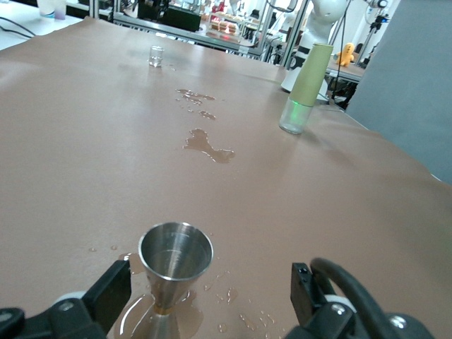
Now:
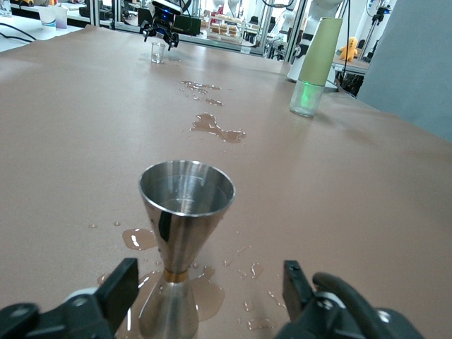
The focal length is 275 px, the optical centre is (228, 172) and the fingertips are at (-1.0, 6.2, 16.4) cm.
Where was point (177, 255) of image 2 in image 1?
[165, 297]
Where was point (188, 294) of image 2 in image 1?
[173, 321]
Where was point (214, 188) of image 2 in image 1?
[198, 246]
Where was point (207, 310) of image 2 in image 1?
[187, 331]
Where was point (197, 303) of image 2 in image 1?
[179, 325]
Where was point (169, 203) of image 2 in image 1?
[161, 254]
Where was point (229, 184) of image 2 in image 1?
[209, 248]
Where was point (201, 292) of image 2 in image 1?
[183, 314]
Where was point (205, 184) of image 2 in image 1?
[191, 241]
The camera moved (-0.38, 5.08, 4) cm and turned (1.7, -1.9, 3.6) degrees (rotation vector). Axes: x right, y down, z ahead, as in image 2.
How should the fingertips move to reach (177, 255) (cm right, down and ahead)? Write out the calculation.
Match in image 1: (165, 297)
Lens distortion: small
With the camera's turn undone = (165, 297) rotated by (-1.7, 1.9, -3.6) degrees = (182, 310)
Shift in y = 310 - 255 = 55 px
Pixels from centre = 310 - 172 = 138 px
Depth = (focal length * move down - pixels from centre * move ahead) / shift = (275 * 5.08 - 138 * 4) / 55 = (1397 - 552) / 55 = 845 / 55 = 15.4 cm
Right of the camera = (x - centre x) * depth / focal length = (177 - 228) * 15.4 / 275 = -2.9 cm
Down from the camera = (y - centre y) * depth / focal length = (255 - 172) * 15.4 / 275 = 4.6 cm
From the fingertips = (right, down, depth) - fingertips = (-2.9, 4.6, 15.4) - (-1.0, 6.2, 16.4) = (-1.9, -1.6, -1.0) cm
Would closing now pinch that exact spot? maybe
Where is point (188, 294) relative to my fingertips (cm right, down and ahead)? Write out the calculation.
Match in image 1: (173, 321)
Lens distortion: small
With the camera's turn undone = (173, 321) rotated by (-1.7, 1.9, -3.6) degrees = (191, 334)
Shift in y = 334 - 294 = 40 px
Pixels from centre = 334 - 172 = 162 px
Depth = (focal length * move down - pixels from centre * move ahead) / shift = (275 * 5.08 - 162 * 4) / 40 = (1397 - 648) / 40 = 749 / 40 = 18.7 cm
Right of the camera = (x - centre x) * depth / focal length = (188 - 228) * 18.7 / 275 = -2.7 cm
Down from the camera = (y - centre y) * depth / focal length = (294 - 172) * 18.7 / 275 = 8.3 cm
From the fingertips = (right, down, depth) - fingertips = (-2.7, 8.3, 18.7) - (-1.0, 6.2, 16.4) = (-1.7, 2.1, 2.3) cm
Would closing now pinch that exact spot? no
